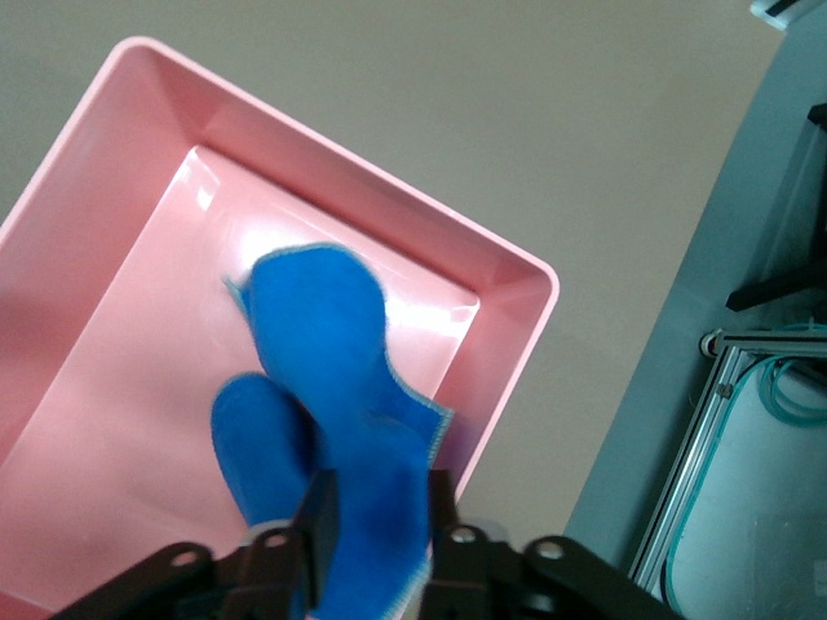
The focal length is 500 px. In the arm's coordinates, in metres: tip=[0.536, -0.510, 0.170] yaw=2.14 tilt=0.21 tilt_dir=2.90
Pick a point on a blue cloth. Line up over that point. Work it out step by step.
Blue cloth: at (331, 406)
Where the gripper would land: (379, 478)
Offset right in the picture ≈ -0.018 m
Offset up in the picture ≈ 0.017 m
Picture right, in the arm's axes = (cos(yaw), sin(yaw)) = (cos(2.14), sin(2.14)) = (-0.539, 0.842)
Picture up, in the arm's axes = (-sin(yaw), cos(yaw)) = (-0.842, -0.539)
Move = offset right × picture right + offset up × picture up = -0.018 × (-0.539, 0.842) + 0.017 × (-0.842, -0.539) = (-0.005, -0.024) m
New position = tip + move = (0.536, -0.510) + (-0.005, -0.024) = (0.531, -0.534) m
Distance to move = √((-0.005)² + (-0.024)²) = 0.025 m
Lined up to begin with (within 0.02 m)? 0.025 ≥ 0.02, so no
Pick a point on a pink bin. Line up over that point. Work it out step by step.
Pink bin: at (173, 177)
Where the gripper would land: (379, 478)
Offset right in the picture ≈ -0.117 m
Offset up in the picture ≈ 0.152 m
Picture right, in the arm's axes = (cos(yaw), sin(yaw)) = (cos(2.14), sin(2.14)) = (-0.539, 0.842)
Picture up, in the arm's axes = (-sin(yaw), cos(yaw)) = (-0.842, -0.539)
Move = offset right × picture right + offset up × picture up = -0.117 × (-0.539, 0.842) + 0.152 × (-0.842, -0.539) = (-0.065, -0.180) m
New position = tip + move = (0.536, -0.510) + (-0.065, -0.180) = (0.471, -0.690) m
Distance to move = √((-0.065)² + (-0.180)²) = 0.191 m
Lined up to begin with (within 0.02 m)? 0.191 ≥ 0.02, so no
